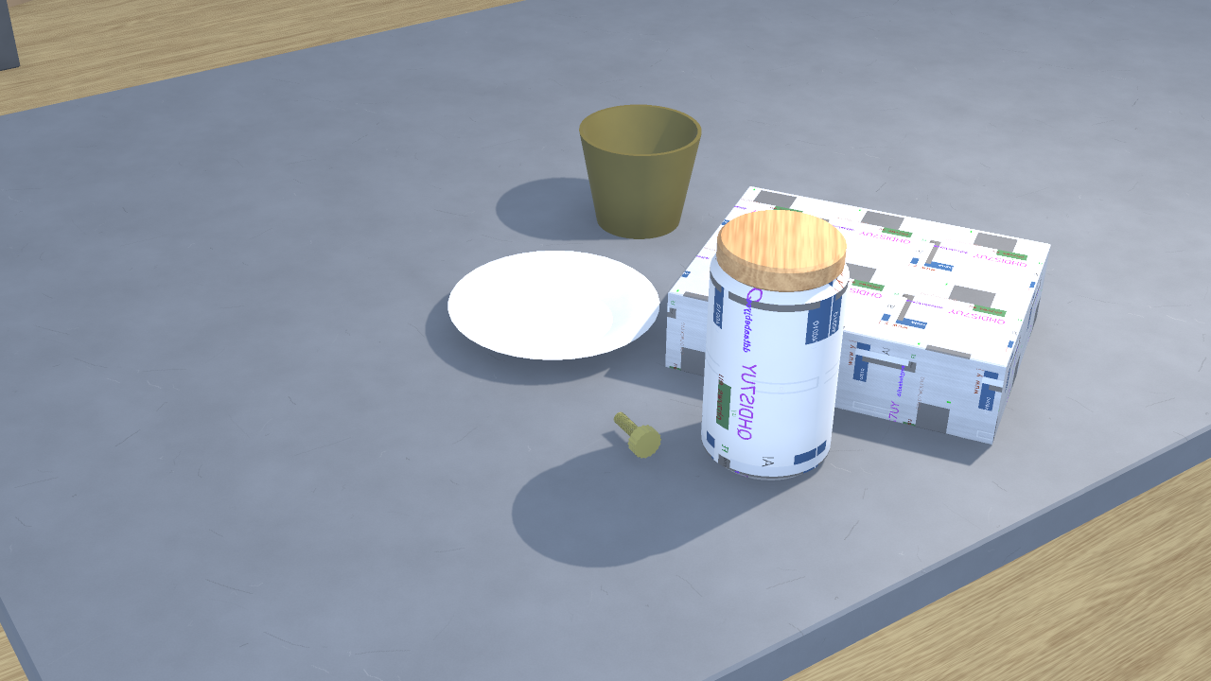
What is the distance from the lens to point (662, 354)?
3.322ft

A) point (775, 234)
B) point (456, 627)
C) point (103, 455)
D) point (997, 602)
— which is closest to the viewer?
point (456, 627)

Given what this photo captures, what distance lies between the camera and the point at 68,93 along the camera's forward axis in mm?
3015

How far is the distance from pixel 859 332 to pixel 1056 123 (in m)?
0.51

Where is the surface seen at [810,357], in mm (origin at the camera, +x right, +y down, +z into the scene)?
(115, 9, 848)

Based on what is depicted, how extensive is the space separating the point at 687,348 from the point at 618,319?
7.3cm

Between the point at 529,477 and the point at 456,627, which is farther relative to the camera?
the point at 529,477

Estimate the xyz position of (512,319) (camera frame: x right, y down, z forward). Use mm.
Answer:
(-64, -15, 1041)

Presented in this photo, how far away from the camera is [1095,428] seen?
94.5cm

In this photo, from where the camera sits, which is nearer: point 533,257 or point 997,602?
point 533,257

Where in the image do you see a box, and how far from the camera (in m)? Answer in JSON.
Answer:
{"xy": [903, 314], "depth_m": 0.947}

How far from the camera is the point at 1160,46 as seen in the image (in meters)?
1.49

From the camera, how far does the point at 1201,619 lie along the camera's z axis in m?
1.76

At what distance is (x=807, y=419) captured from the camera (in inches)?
34.35

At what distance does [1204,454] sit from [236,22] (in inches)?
109.60

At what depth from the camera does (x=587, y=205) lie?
3.912 ft

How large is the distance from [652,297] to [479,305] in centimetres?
11.9

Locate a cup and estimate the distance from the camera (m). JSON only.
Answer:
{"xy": [639, 181], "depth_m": 1.110}

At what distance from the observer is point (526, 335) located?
3.357 ft
